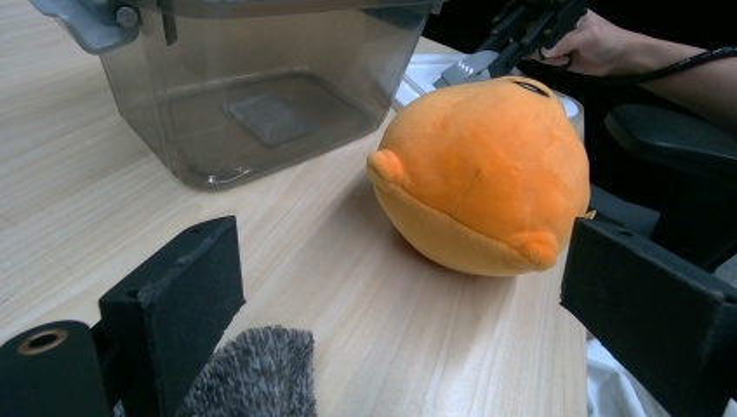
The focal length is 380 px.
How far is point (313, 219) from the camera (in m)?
0.256
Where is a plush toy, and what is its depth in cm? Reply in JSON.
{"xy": [477, 164], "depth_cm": 18.9}
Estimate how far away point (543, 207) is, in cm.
18.8
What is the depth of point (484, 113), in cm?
19.9
